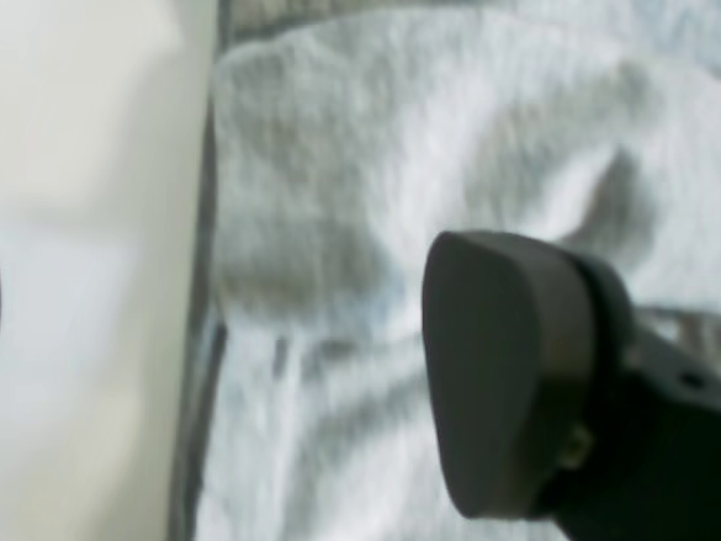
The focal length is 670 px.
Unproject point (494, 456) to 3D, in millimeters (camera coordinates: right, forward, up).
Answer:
(15, 81, -22)

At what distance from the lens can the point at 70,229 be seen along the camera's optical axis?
155mm

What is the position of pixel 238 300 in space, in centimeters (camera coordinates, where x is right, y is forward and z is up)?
(-2.5, 13.3, -0.6)

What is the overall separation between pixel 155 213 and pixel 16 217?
34 millimetres

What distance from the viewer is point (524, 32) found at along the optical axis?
0.150 metres

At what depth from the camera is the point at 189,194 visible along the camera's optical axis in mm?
161

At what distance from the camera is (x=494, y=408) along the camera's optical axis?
82 millimetres

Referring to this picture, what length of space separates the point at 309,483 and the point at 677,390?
0.099 metres

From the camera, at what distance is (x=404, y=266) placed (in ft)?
0.440

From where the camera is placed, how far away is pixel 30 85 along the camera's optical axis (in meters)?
0.154

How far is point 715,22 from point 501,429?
0.146 m

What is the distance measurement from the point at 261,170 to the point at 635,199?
75mm

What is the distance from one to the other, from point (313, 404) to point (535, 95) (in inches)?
3.22

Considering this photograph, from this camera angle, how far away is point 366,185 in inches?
5.26

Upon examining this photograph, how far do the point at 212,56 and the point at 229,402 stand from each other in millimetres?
81

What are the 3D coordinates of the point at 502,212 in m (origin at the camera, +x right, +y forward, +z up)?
(0.027, 0.144, 0.011)

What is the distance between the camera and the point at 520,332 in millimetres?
79

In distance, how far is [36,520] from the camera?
0.498ft
